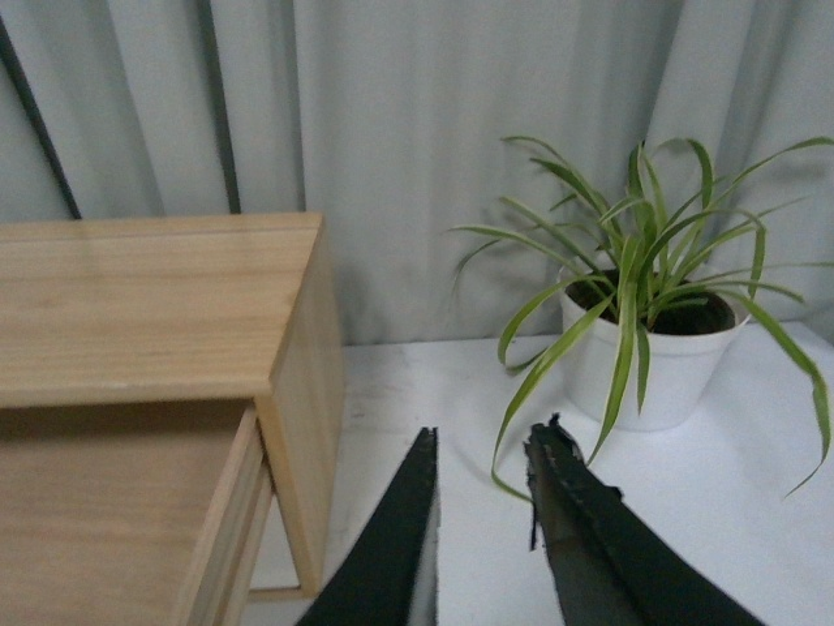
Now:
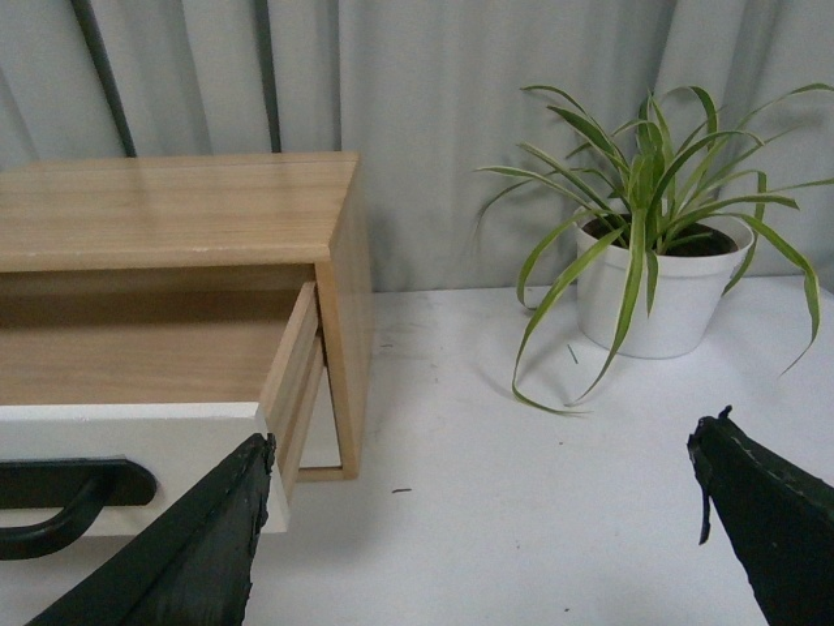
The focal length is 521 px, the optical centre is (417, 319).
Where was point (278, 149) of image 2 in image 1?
[236, 207]
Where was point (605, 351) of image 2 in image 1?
[594, 423]
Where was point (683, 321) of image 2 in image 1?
[676, 395]
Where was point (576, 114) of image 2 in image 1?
[561, 166]
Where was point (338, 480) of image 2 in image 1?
[297, 599]
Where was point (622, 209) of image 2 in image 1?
[608, 263]
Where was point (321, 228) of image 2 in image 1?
[263, 348]
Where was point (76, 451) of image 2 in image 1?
out of view
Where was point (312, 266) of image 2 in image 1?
[251, 399]
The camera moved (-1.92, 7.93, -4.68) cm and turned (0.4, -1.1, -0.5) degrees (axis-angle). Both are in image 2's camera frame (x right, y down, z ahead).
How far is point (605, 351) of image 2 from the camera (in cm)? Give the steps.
In image 1: (594, 423)
Lens distortion: small
Corrected for the turn = (594, 423) rotated by (-0.4, 1.1, 0.5) degrees = (605, 429)
Shift in y = 429 − 351 = 78 px
Pixels from centre = 429 − 319 = 110 px
Depth = (focal length × move down − pixels from centre × move ahead) / shift = (521 × 7.93 − 110 × (-4.68)) / 78 = (4131.53 − (-514.8)) / 78 = 4646.33 / 78 = 59.6 cm
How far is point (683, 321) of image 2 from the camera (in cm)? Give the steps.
In image 1: (676, 395)
Lens distortion: small
Corrected for the turn = (676, 395) rotated by (-0.4, 1.1, 0.5) degrees = (688, 402)
Shift in y = 402 − 321 = 81 px
Pixels from centre = 402 − 319 = 83 px
Depth = (focal length × move down − pixels from centre × move ahead) / shift = (521 × 7.93 − 83 × (-4.68)) / 81 = (4131.53 − (-388.44)) / 81 = 4519.97 / 81 = 55.8 cm
